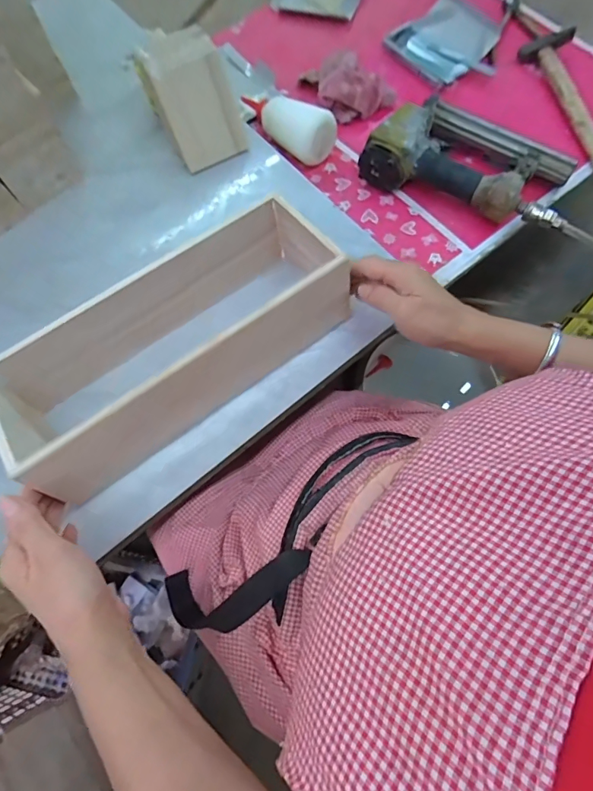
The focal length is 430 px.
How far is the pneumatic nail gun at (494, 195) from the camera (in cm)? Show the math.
Edges: (396, 110), (560, 185)
True size ≈ 22.9 cm
Size in the image = √((560 - 396)² + (185 - 110)²) = 180 px
Depth = focal length × true size / size in the image = 430 × 22.9 / 180 = 54.7 cm
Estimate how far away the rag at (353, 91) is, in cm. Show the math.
Edges: (334, 53), (390, 108)
True size ≈ 11.0 cm
Size in the image = √((390 - 334)² + (108 - 53)²) = 78 px
Depth = focal length × true size / size in the image = 430 × 11.0 / 78 = 60.6 cm
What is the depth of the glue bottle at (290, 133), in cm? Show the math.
Edges: (244, 96), (325, 160)
True size ≈ 13.7 cm
Size in the image = √((325 - 244)² + (160 - 96)²) = 103 px
Depth = focal length × true size / size in the image = 430 × 13.7 / 103 = 57.2 cm
